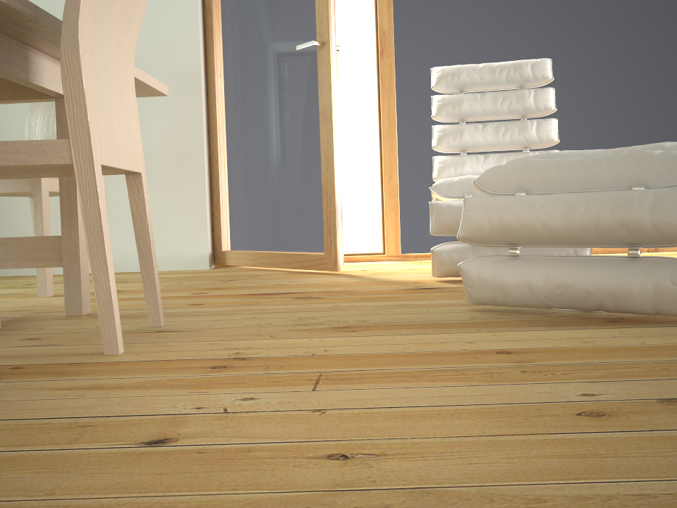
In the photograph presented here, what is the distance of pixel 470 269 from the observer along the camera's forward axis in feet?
5.50

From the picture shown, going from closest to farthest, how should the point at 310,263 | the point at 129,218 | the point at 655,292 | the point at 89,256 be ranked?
the point at 89,256 → the point at 655,292 → the point at 310,263 → the point at 129,218

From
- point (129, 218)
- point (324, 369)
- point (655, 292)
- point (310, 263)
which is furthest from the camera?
point (129, 218)

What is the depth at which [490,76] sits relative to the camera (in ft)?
9.95

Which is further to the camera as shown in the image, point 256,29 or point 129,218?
point 129,218

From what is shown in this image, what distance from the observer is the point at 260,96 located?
311cm

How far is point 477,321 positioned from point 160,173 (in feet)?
7.37

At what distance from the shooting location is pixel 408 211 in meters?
3.48

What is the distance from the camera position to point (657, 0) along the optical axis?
3408 millimetres

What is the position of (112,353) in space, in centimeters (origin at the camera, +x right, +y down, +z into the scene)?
(-46, 20, 130)

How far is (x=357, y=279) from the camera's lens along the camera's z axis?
8.49ft

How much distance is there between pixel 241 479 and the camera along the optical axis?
2.20ft

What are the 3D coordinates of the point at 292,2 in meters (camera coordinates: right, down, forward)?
(-0.21, -1.15, 2.91)

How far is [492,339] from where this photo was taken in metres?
1.33

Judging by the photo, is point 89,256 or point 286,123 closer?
point 89,256

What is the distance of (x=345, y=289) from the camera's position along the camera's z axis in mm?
2281

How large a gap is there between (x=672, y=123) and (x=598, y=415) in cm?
312

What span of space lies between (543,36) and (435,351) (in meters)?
2.72

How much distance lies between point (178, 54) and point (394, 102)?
116cm

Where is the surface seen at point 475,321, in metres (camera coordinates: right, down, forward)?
(0.33, 0.16, 1.55)

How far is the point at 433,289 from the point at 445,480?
5.06 ft

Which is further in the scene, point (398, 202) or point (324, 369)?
point (398, 202)

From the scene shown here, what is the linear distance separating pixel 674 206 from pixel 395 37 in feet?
7.61
